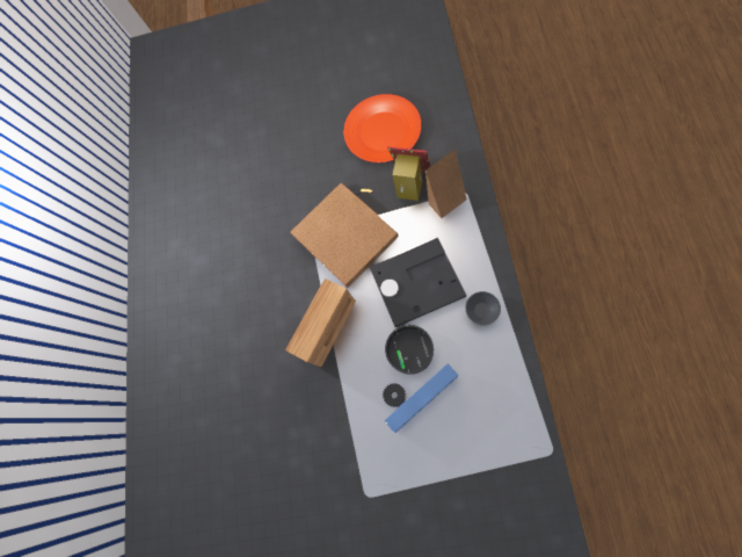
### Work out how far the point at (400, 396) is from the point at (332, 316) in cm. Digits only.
24

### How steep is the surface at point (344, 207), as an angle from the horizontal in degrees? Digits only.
0

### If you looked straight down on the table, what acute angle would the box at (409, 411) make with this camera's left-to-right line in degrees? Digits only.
40

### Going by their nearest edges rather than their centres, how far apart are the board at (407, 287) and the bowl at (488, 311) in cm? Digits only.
1

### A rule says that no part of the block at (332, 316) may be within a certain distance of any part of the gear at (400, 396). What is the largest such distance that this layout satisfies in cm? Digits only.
16

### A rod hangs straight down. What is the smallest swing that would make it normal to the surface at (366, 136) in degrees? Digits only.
2

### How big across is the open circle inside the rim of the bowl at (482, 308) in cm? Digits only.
8

